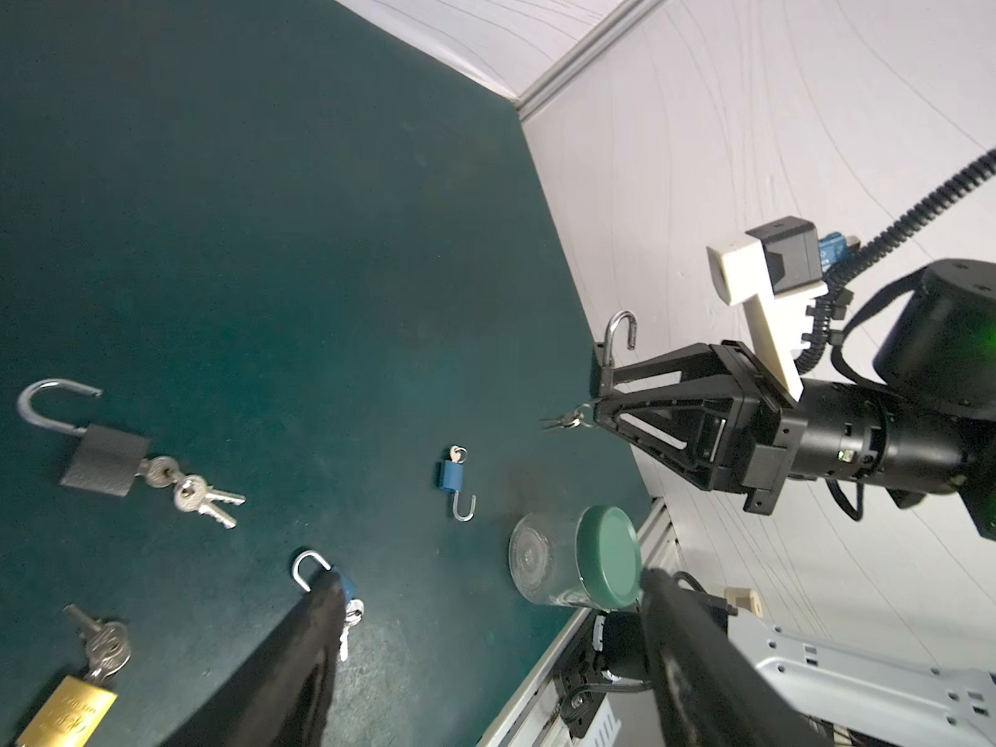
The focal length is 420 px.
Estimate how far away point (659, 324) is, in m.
0.713
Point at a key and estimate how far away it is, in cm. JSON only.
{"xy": [197, 493], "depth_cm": 25.8}
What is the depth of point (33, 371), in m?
0.223
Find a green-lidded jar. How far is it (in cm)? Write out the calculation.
Position in the image: (575, 561)
Edges: (509, 557), (641, 557)
Span in the image = 641 - 509 = 132 px
Physical span ≈ 13.0 cm
Distance = focal length × physical span / span in the image = 420 × 13.0 / 132 = 41.4 cm
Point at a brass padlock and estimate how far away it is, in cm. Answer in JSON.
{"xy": [69, 717], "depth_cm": 19.4}
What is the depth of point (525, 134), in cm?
82.6
